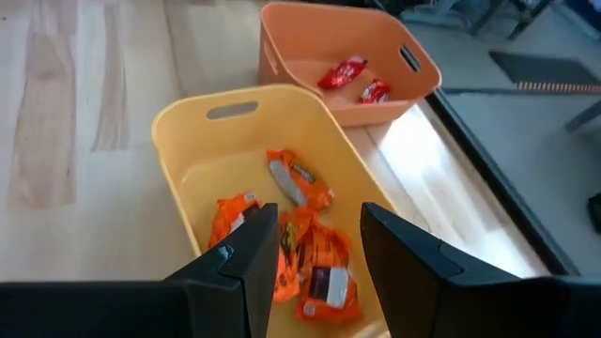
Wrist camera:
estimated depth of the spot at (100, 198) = 9.8 inches
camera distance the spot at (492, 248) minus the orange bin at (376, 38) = -3.4 inches
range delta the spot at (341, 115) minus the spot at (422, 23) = -91.3 inches
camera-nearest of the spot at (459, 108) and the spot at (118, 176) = The spot at (118, 176)
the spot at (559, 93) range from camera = 104.8 inches
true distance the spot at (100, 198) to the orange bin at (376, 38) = 15.2 inches
